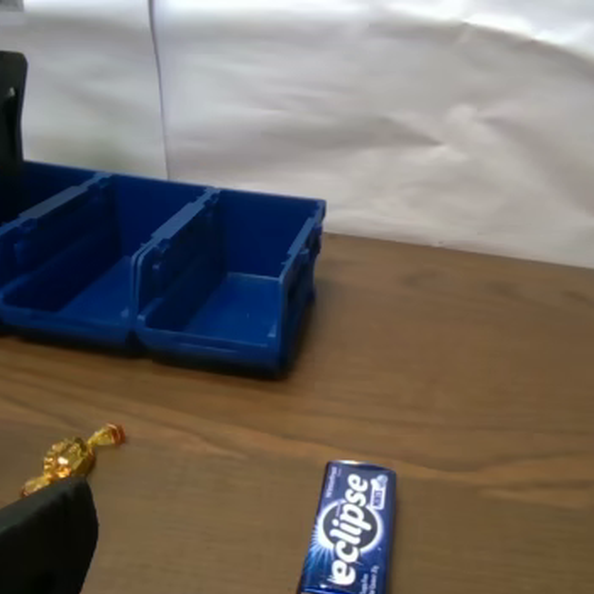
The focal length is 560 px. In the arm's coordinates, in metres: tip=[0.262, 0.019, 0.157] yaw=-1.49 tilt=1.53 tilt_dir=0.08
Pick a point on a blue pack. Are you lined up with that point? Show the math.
Blue pack: pixel (344, 574)
Spot straight below the gripper: below the image
Error right in the image: about 0.002 m
Error up in the image: about 0.077 m
Image right, in the arm's axes = (cos(yaw), sin(yaw)) = (cos(-1.49), sin(-1.49)) = (0.081, -0.997)
Image up, in the arm's axes = (-sin(yaw), cos(yaw)) = (0.997, 0.081)
Move = error right * image right + error up * image up = 0.002 * (0.081, -0.997) + 0.077 * (0.997, 0.081) = (0.077, 0.004) m
Target = tip + move = (0.262, 0.019) + (0.077, 0.004) = (0.339, 0.023) m
Distance to move = sqrt(0.077^2 + 0.004^2) = 0.077 m
Lined up (within 0.02 m)? 0.077 >= 0.02, so no
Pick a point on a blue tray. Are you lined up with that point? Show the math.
Blue tray: pixel (159, 264)
Spot straight below the gripper: below the image
Error right in the image: about -0.139 m
Error up in the image: about 0.270 m
Image right, in the arm's axes = (cos(yaw), sin(yaw)) = (cos(-1.49), sin(-1.49)) = (0.081, -0.997)
Image up, in the arm's axes = (-sin(yaw), cos(yaw)) = (0.997, 0.081)
Move = error right * image right + error up * image up = -0.139 * (0.081, -0.997) + 0.270 * (0.997, 0.081) = (0.258, 0.160) m
Target = tip + move = (0.262, 0.019) + (0.258, 0.160) = (0.520, 0.179) m
Distance to move = sqrt(0.258^2 + 0.160^2) = 0.304 m
Lined up (within 0.02 m)? 0.304 >= 0.02, so no
